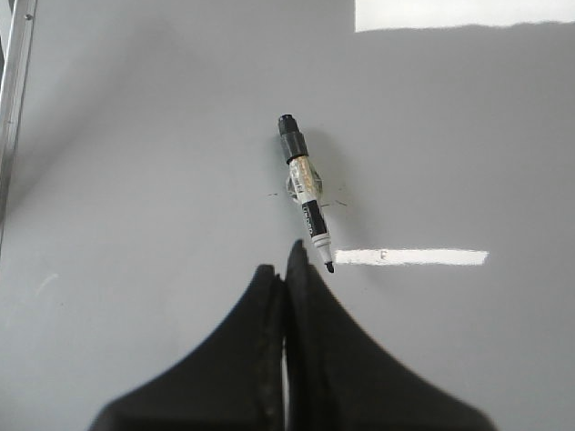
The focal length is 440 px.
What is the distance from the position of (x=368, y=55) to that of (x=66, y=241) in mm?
311

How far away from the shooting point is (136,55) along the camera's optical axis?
1.339 feet

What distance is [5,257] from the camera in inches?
15.10

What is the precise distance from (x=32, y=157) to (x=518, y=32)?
45.0cm

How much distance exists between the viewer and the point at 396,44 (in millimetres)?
403

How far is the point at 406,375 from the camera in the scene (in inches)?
2.84

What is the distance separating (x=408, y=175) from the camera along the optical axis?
384 mm

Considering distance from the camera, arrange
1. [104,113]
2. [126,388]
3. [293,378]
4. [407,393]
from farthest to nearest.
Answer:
1. [104,113]
2. [126,388]
3. [293,378]
4. [407,393]

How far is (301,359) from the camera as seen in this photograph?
90 mm

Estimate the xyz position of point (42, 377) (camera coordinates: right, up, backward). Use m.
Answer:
(-0.196, -0.130, -0.367)

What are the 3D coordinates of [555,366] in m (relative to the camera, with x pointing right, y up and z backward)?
(0.208, -0.118, -0.355)

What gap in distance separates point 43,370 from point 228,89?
280 millimetres

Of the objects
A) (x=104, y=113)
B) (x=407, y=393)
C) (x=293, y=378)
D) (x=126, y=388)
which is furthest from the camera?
(x=104, y=113)

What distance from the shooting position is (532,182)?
0.379m

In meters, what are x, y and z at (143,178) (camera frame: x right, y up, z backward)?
(-0.126, 0.032, -0.390)

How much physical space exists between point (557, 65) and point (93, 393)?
0.481m

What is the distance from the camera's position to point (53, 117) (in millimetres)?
401

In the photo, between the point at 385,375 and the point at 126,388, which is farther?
the point at 126,388

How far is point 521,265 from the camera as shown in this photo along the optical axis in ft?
1.209

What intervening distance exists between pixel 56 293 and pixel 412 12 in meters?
0.399

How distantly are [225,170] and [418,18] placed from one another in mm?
227

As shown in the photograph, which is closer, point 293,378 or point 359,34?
point 293,378
